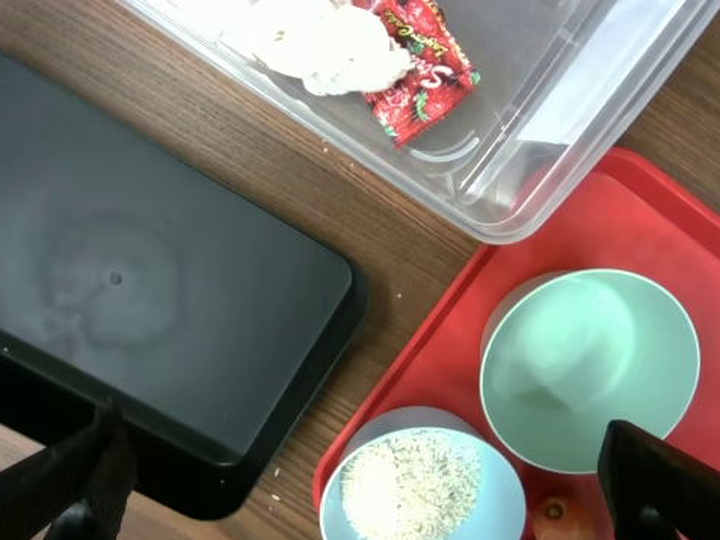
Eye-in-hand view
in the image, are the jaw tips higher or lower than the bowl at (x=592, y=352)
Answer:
lower
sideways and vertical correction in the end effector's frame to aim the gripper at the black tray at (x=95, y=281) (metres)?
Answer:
left 0.164 metres; down 0.062 metres
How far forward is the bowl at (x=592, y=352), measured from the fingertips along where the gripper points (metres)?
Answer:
0.186 metres
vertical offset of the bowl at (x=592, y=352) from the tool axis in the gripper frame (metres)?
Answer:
down 0.109 metres
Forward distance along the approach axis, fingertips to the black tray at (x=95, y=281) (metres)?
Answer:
0.192 metres
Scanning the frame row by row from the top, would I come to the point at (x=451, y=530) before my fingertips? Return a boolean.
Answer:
false
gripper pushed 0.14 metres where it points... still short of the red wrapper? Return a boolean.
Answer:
true
